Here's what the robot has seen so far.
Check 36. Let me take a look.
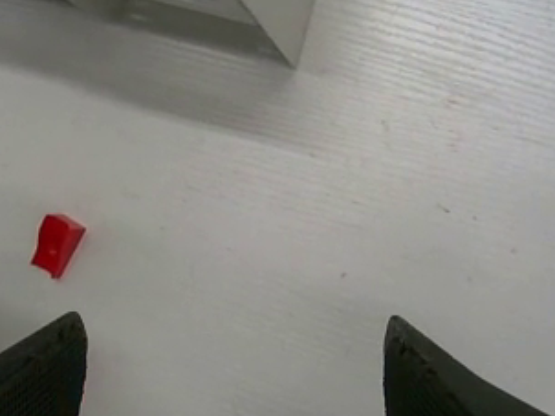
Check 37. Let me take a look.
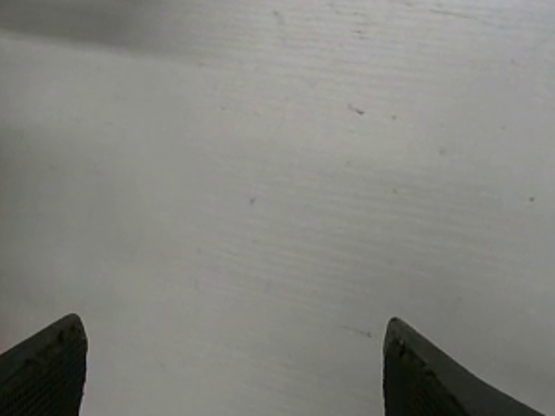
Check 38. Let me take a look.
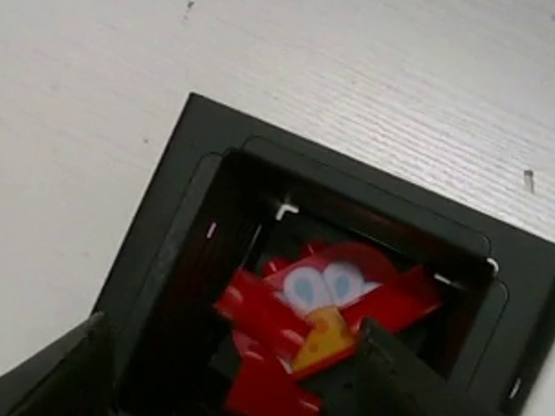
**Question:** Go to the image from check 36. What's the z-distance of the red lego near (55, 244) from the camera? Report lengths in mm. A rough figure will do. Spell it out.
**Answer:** three hundred eighty millimetres

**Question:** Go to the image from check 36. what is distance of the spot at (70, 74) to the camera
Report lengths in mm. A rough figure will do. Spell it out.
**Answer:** three hundred ninety-four millimetres

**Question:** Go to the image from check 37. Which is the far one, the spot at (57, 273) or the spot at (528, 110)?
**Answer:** the spot at (57, 273)

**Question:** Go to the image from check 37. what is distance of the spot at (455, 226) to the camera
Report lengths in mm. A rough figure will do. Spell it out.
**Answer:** two hundred ninety-three millimetres

